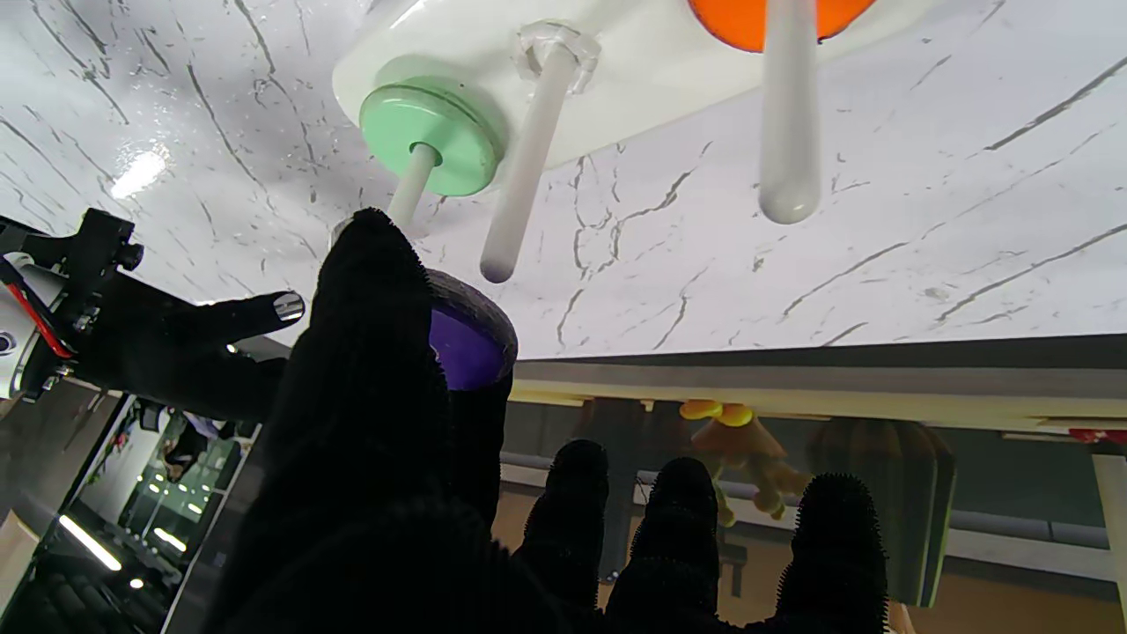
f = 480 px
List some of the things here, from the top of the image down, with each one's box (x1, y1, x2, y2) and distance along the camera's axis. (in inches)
white peg stand: [333, 0, 939, 283]; 6.5 in
green ring: [359, 77, 503, 196]; 7.5 in
yellow plush toy: [680, 401, 811, 527]; 24.3 in

